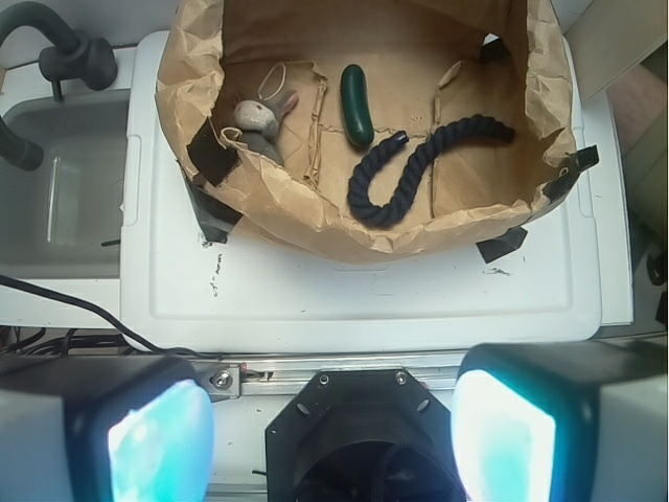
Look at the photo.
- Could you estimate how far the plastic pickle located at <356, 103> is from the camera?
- 11.0 inches
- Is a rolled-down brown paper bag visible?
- Yep
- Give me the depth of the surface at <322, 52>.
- 11.7 inches
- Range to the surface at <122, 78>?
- 12.7 inches
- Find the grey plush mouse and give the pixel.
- <259, 118>
